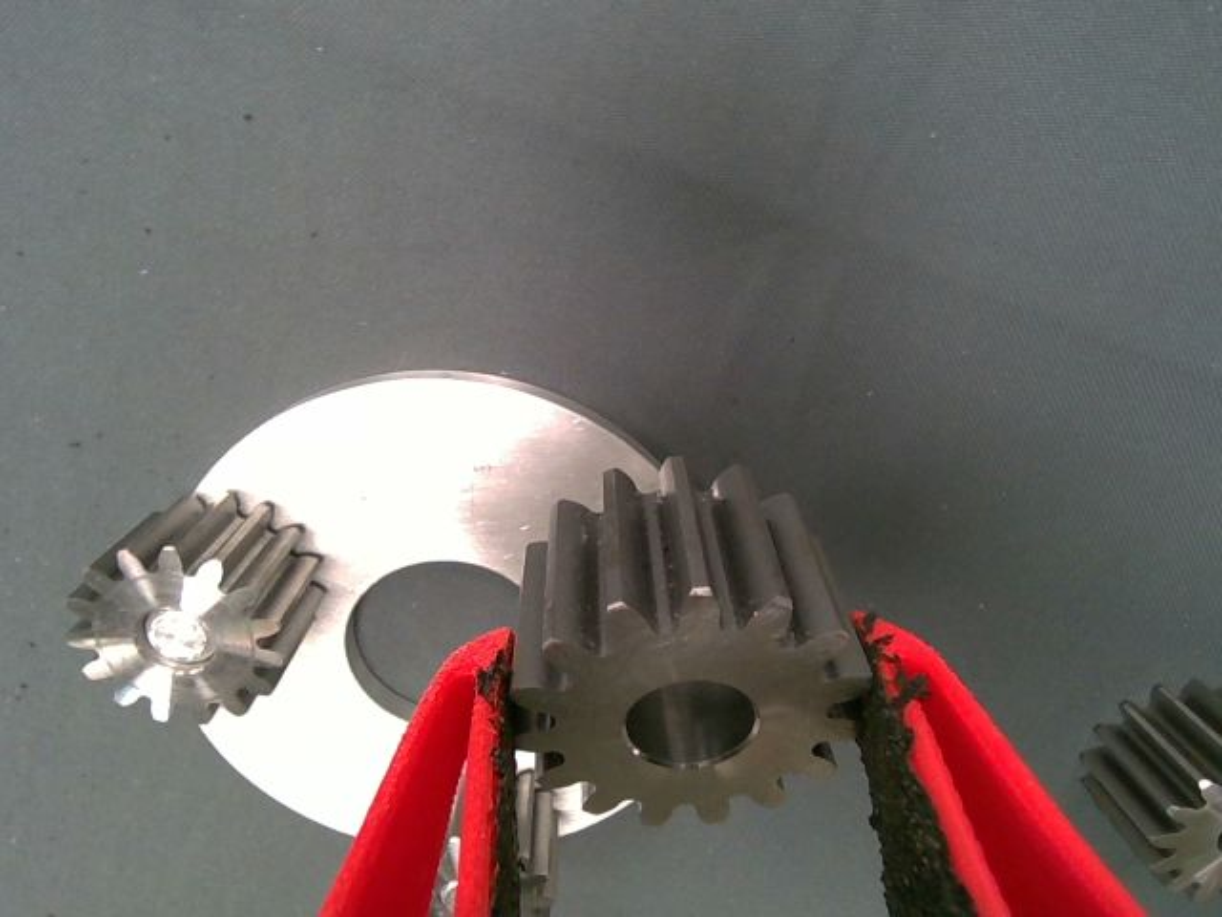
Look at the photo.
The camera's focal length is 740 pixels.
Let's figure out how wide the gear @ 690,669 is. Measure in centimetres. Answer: I'd estimate 3.8 centimetres.
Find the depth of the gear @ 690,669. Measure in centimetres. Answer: Roughly 8.0 centimetres from the viewpoint.
